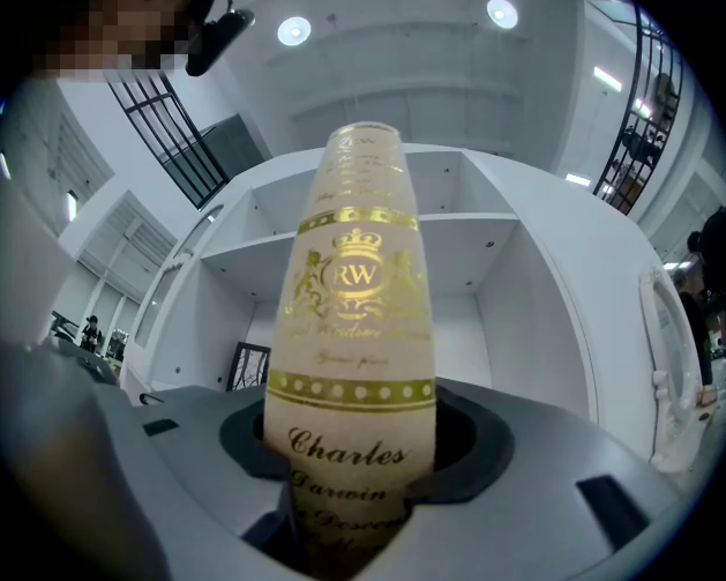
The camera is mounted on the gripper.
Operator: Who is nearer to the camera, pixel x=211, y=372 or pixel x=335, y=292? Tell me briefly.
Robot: Pixel x=335, y=292 is closest.
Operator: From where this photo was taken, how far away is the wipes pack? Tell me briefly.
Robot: This photo doesn't show any wipes pack.
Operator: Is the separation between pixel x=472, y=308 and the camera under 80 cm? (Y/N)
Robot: Y
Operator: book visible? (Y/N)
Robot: Y
